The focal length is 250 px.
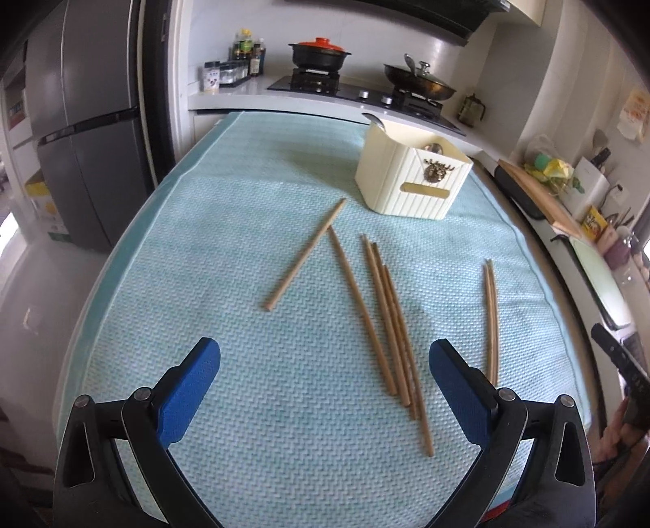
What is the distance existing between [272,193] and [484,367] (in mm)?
398

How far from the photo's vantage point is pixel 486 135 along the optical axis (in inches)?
36.56

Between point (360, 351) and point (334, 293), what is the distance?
7.5cm

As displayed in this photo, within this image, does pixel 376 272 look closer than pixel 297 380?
No

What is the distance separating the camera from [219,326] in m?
0.237

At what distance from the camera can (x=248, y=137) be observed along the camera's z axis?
0.525 metres

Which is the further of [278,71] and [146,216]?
[278,71]

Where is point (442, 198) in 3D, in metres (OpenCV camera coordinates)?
(0.203, -0.121, 0.383)

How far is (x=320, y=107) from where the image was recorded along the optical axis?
655 mm

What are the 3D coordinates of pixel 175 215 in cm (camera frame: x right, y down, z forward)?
(-22.2, -8.1, 32.3)

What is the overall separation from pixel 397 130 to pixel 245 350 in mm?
431

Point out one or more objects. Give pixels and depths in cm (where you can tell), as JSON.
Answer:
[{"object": "light blue cloth", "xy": [244, 203], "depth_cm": 36.5}, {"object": "spoon", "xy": [374, 120], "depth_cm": 35.2}, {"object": "fridge", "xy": [81, 142]}, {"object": "cream ribbed utensil holder", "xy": [410, 179], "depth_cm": 34.7}]

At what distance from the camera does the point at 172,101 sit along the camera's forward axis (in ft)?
1.771

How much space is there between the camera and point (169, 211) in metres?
0.324

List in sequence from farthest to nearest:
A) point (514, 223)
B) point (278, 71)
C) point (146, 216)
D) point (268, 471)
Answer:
point (278, 71)
point (514, 223)
point (146, 216)
point (268, 471)

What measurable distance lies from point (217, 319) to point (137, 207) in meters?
0.968

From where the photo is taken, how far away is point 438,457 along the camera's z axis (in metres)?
0.175

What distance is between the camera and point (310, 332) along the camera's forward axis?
0.252 metres
